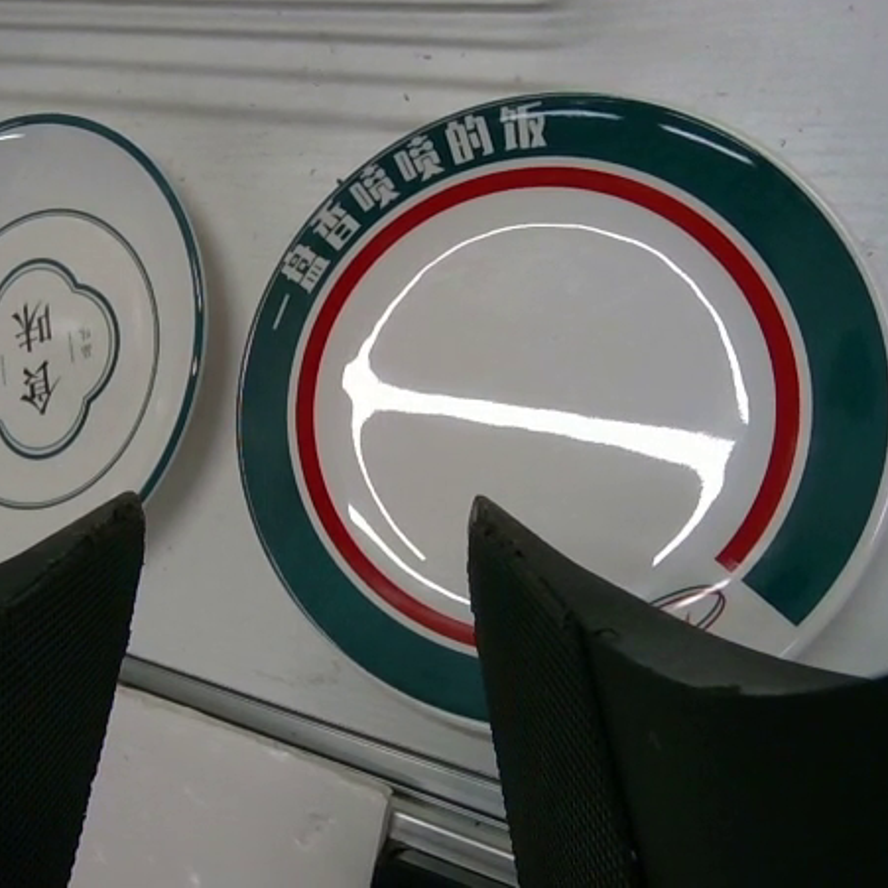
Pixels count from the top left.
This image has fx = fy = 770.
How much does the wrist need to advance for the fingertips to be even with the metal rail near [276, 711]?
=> About 1.7 cm
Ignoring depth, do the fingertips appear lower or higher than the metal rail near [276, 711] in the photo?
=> Higher
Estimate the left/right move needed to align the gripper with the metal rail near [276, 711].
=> Left: 1.6 cm
